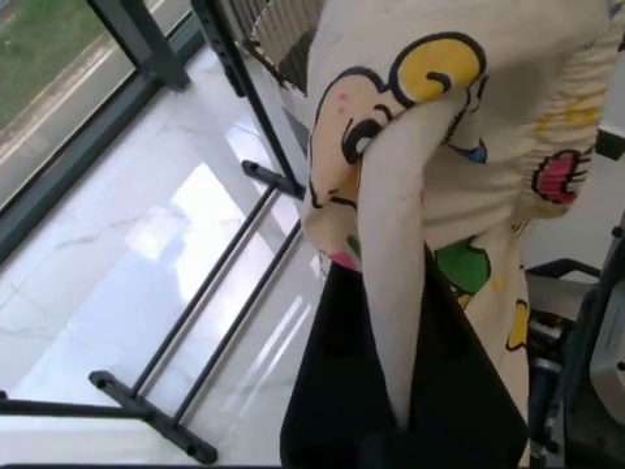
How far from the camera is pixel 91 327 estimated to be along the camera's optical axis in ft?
4.26

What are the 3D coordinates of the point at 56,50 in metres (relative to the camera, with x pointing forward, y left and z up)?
(1.344, 0.783, 0.567)

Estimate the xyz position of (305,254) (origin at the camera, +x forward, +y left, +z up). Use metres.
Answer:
(1.261, 0.019, -0.059)

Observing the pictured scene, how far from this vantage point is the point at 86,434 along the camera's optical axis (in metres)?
1.17

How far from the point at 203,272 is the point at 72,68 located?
795mm

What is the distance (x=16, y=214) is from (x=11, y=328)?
369 mm

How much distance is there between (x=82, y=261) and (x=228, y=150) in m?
0.59

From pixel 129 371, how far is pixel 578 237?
1336 millimetres

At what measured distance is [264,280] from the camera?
1.26m

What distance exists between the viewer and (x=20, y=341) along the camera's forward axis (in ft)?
4.33

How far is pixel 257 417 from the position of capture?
3.625ft

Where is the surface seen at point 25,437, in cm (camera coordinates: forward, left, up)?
(119.7, 78.0, -55.3)

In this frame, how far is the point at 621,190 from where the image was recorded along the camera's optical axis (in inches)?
46.44

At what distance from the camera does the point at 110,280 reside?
53.35 inches

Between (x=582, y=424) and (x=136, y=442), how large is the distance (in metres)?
1.13

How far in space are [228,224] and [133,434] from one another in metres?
0.64

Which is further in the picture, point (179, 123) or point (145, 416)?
point (179, 123)

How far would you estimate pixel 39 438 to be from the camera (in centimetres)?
118.9

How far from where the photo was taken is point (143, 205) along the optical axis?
4.756ft
